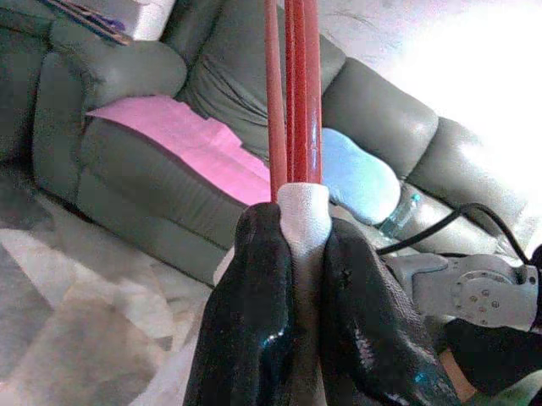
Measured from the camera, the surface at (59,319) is 85.3 cm away.
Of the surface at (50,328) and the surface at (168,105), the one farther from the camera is the surface at (168,105).
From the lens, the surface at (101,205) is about 105.4 cm away.
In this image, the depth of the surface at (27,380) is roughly 72.5 cm.
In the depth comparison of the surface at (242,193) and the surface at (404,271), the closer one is the surface at (404,271).
